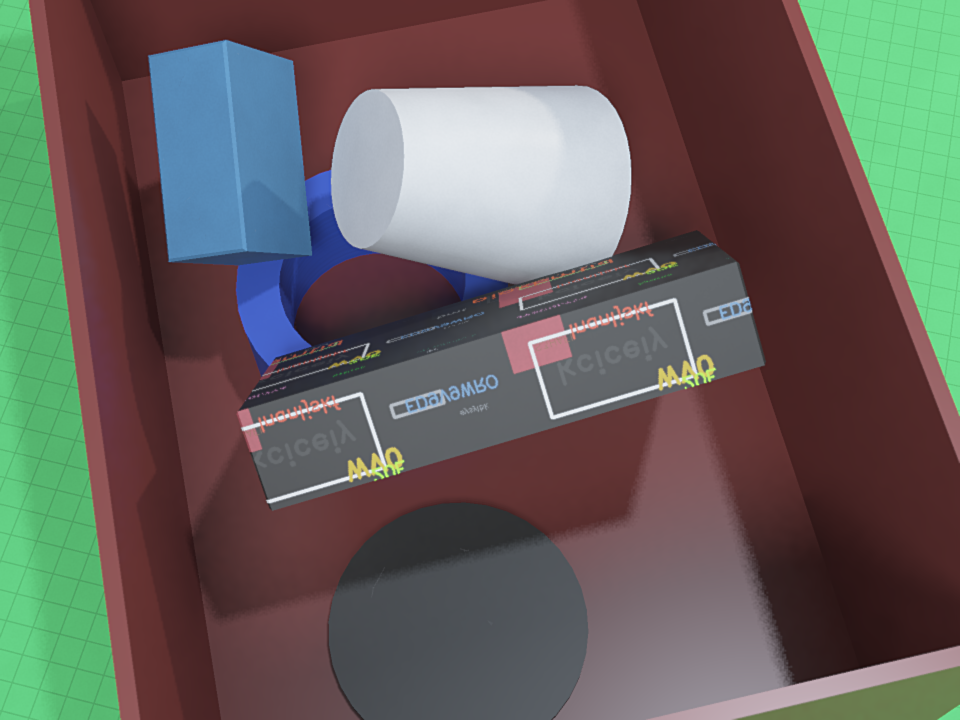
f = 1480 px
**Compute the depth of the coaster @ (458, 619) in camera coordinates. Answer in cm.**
around 59.0 cm

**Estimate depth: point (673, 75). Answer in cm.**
around 67.9 cm

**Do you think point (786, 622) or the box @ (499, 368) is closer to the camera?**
the box @ (499, 368)

